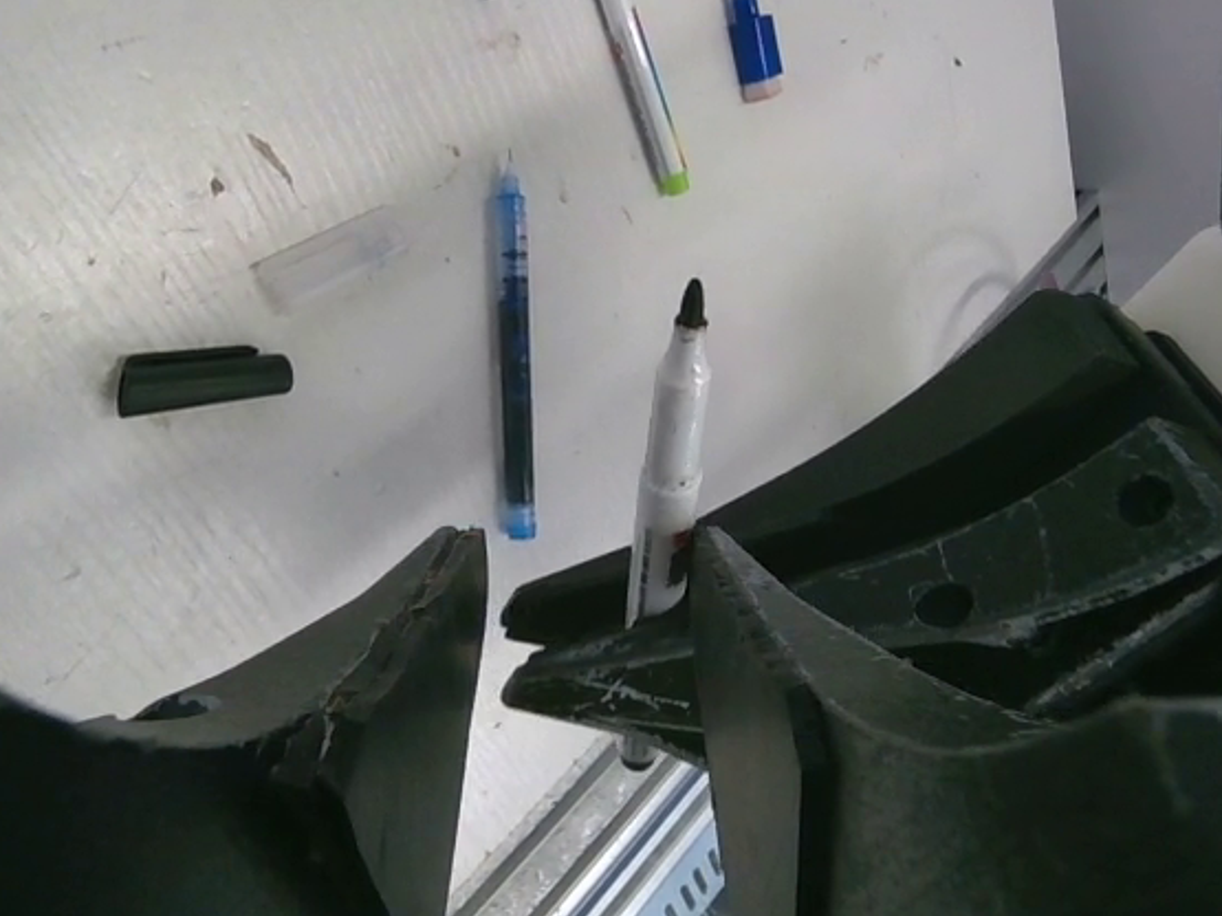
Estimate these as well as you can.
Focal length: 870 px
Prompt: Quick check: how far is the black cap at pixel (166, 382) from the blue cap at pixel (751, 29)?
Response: I get 10 inches.

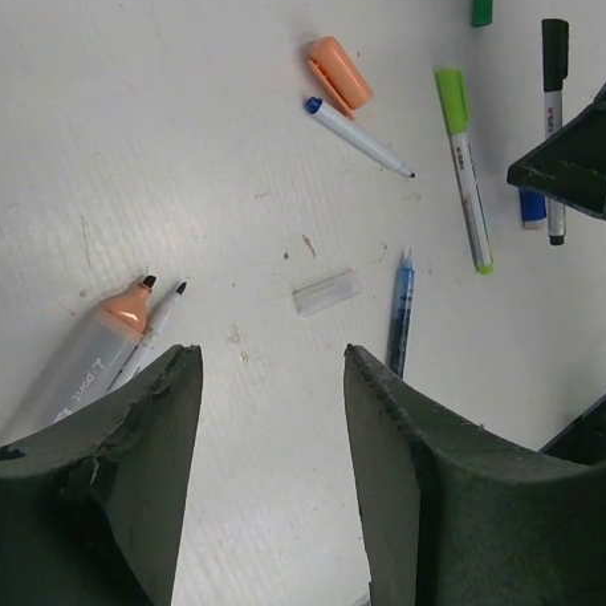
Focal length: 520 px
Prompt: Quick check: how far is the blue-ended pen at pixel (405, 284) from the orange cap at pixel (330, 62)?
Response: I get 5 inches.

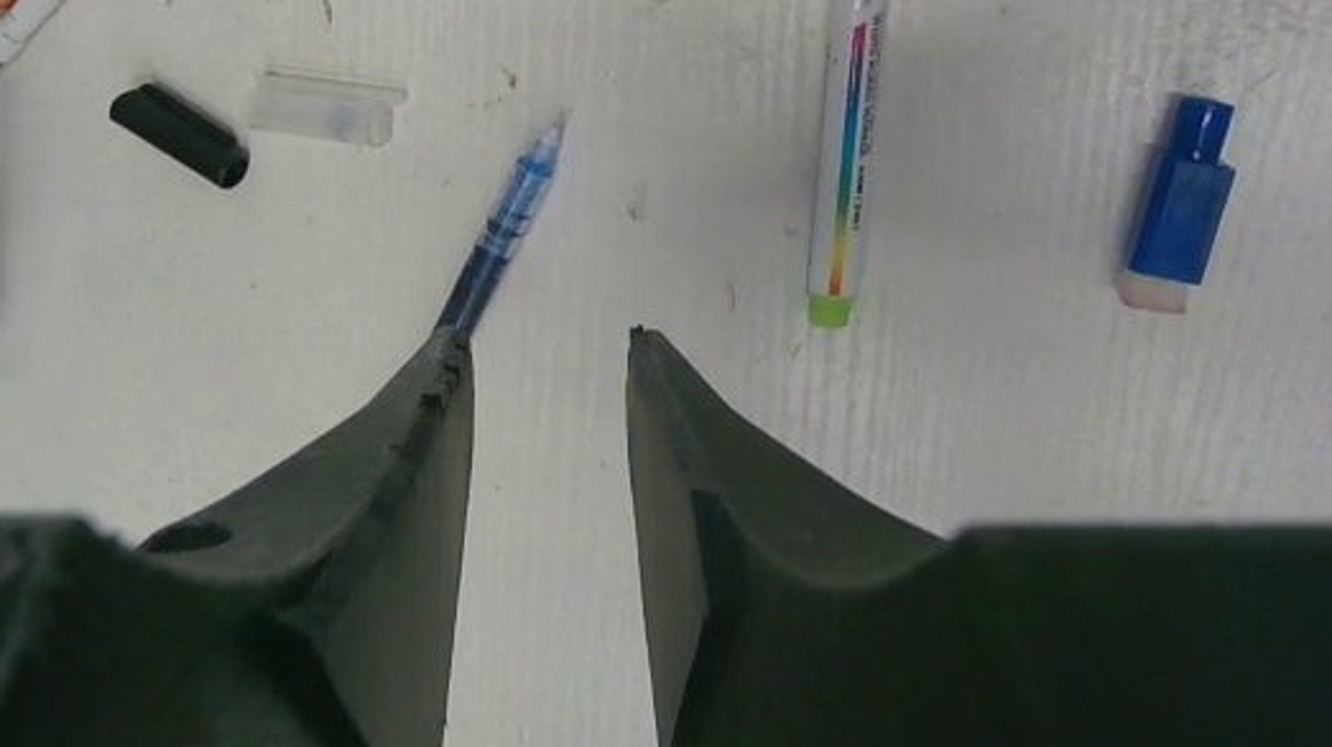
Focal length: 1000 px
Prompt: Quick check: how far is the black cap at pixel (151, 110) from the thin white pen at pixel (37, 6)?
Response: I get 2 inches.

